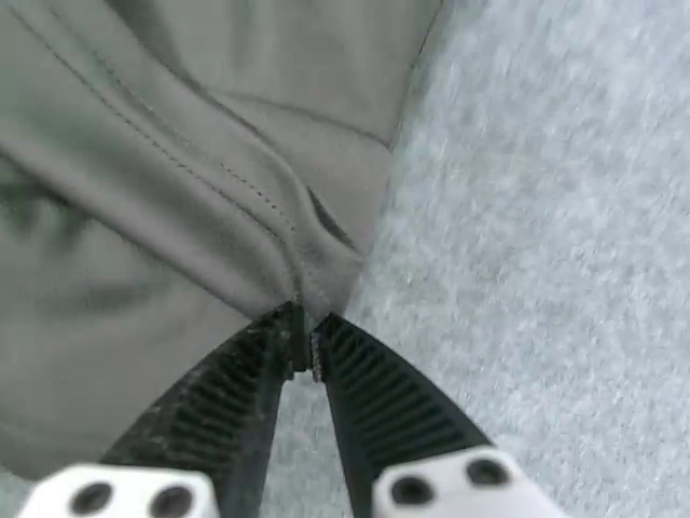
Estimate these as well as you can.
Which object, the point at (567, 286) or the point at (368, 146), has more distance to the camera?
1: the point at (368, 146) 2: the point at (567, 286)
2
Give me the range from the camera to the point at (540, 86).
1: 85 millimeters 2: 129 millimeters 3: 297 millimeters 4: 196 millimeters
4
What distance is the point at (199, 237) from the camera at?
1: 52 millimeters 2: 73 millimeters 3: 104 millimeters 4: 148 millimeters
4
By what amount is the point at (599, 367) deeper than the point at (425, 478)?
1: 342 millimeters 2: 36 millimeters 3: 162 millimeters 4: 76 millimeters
3
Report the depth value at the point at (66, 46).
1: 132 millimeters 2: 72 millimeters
1
